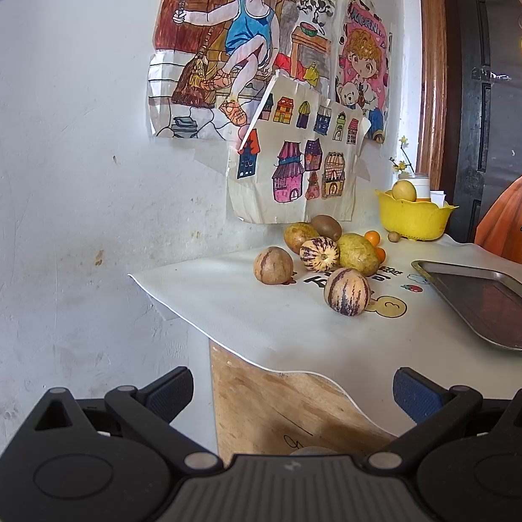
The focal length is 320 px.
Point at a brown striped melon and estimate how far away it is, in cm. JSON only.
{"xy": [347, 289], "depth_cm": 30.7}
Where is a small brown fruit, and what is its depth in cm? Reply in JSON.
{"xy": [272, 262], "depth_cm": 36.8}
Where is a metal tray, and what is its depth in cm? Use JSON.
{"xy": [500, 308], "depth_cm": 37.1}
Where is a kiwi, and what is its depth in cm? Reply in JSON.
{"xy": [328, 228], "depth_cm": 59.6}
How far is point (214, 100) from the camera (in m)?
0.376
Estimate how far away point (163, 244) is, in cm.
40.3
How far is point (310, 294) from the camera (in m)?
0.370
